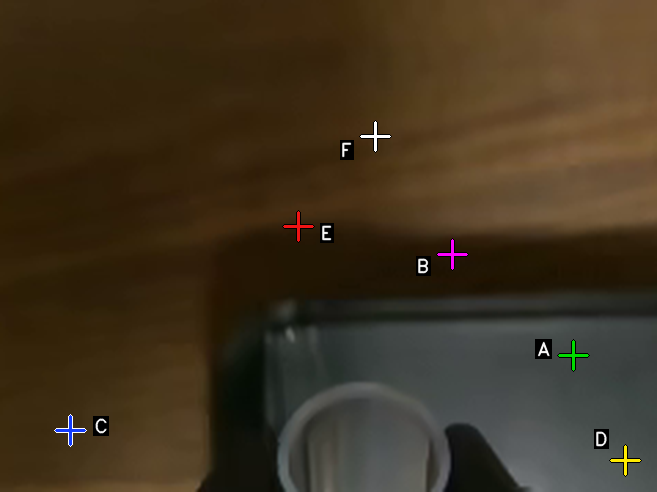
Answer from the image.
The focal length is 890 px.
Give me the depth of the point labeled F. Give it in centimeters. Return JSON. {"estimate_cm": 30.5}
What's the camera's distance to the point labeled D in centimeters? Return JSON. {"estimate_cm": 29.2}
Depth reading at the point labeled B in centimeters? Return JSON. {"estimate_cm": 30.0}
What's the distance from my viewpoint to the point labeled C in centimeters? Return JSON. {"estimate_cm": 30.3}
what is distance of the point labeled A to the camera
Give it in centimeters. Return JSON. {"estimate_cm": 29.4}
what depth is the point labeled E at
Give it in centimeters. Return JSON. {"estimate_cm": 30.3}
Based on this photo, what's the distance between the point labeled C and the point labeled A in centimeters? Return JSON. {"estimate_cm": 16.7}
